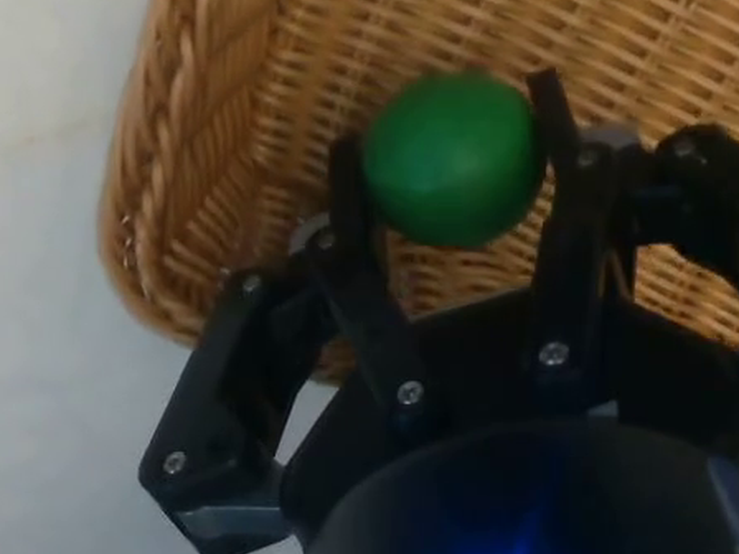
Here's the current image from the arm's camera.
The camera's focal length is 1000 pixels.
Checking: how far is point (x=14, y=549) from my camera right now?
about 39.7 centimetres
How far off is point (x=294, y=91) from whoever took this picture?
about 28.5 centimetres
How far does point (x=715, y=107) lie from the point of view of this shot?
about 29.3 centimetres
